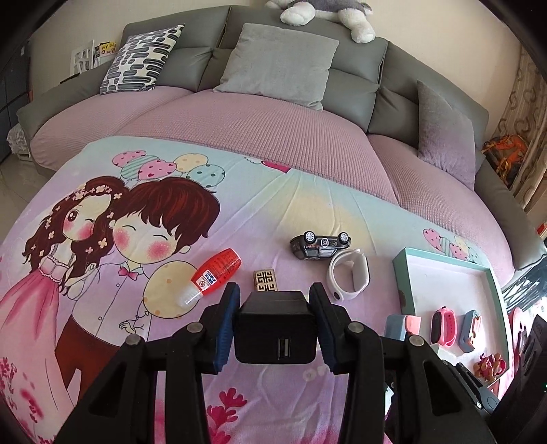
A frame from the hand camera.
Q1. Does the gap between the lens and the red glue bottle @ (215,274) exceed 10 centimetres? Answer in JSON.
A1. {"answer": true}

Q2. distance from camera to the black USB charger @ (275,336) in cm? Answer in JSON.
A2. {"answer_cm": 9}

Q3. How much is the distance from the patterned block @ (264,281) to the red glue bottle @ (215,274) in cm? Answer in JSON.
A3. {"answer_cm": 5}

